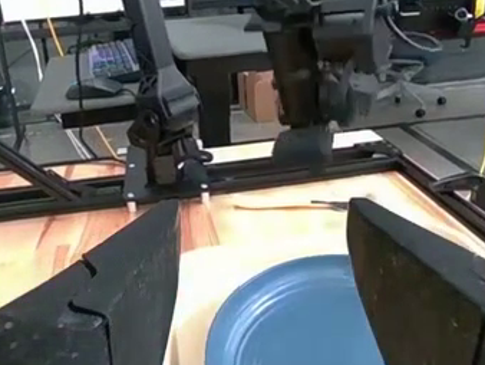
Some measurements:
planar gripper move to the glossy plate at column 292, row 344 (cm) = 4.9 right and 26.4 down
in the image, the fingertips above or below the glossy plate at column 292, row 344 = above
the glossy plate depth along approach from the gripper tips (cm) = 22.6
